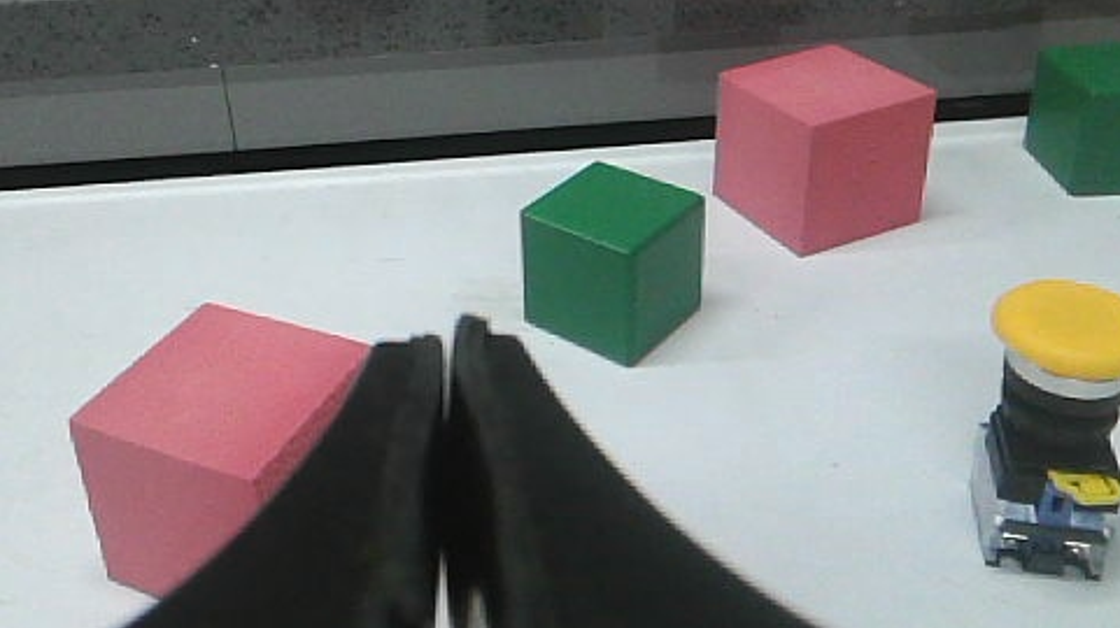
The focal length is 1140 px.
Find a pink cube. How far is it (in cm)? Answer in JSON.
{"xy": [222, 443], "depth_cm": 29.1}
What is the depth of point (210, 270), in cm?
47.4
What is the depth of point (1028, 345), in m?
0.29
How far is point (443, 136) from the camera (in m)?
0.56
